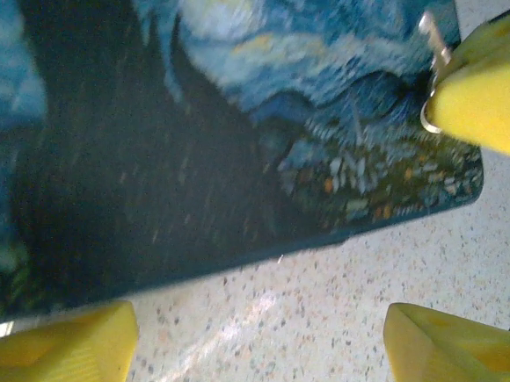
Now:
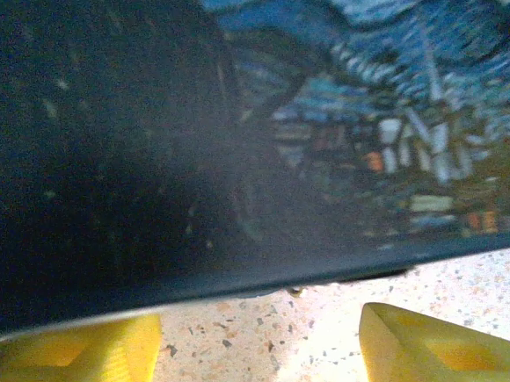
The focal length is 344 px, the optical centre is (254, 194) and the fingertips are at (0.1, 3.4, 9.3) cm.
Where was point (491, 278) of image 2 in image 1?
[390, 250]
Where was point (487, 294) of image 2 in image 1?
[386, 261]
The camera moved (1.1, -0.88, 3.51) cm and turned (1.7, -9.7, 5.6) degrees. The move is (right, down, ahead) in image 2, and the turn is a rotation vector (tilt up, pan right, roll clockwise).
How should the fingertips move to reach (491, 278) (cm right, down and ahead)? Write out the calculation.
In image 1: (390, 250)
Lens distortion: small
Corrected for the turn = (390, 250) rotated by (-1.7, 9.7, -5.6) degrees = (470, 248)
Shift in y = 248 - 278 = -30 px
Pixels from centre = 248 - 194 = 54 px
Depth = (focal length × move down - pixels from centre × move ahead) / shift = (344 × (-0.88) - 54 × 3.51) / (-30) = (-302.72 - 189.54) / (-30) = -492.26 / (-30) = 16.4 cm
Right of the camera ≈ 11.5 cm
Down from the camera ≈ 4.1 cm
From the fingertips = (right, down, depth) - fingertips = (11.5, 4.1, 16.4) - (0.1, 3.4, 9.3) = (11.4, 0.7, 7.1) cm
Between the fingers? no
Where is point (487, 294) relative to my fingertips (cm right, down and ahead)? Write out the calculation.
In image 1: (386, 261)
Lens distortion: small
Corrected for the turn = (386, 261) rotated by (-1.7, 9.7, -5.6) degrees = (466, 261)
Shift in y = 261 - 294 = -33 px
Pixels from centre = 261 - 194 = 67 px
Depth = (focal length × move down - pixels from centre × move ahead) / shift = (344 × (-0.88) - 67 × 3.51) / (-33) = (-302.72 - 235.17) / (-33) = -537.89 / (-33) = 16.3 cm
Right of the camera ≈ 11.2 cm
Down from the camera ≈ 4.8 cm
From the fingertips = (right, down, depth) - fingertips = (11.2, 4.8, 16.3) - (0.1, 3.4, 9.3) = (11.1, 1.4, 7.0) cm
Between the fingers? no
